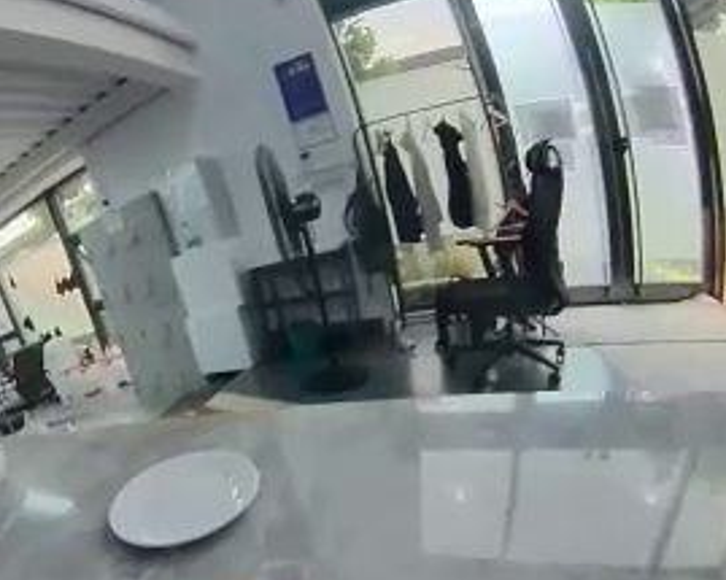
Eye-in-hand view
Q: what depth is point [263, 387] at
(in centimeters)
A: 262.1
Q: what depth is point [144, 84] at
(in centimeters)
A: 303.0
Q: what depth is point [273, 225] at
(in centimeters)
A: 241.6
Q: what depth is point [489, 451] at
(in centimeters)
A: 37.6
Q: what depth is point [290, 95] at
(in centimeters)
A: 308.2
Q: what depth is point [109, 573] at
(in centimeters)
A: 22.8
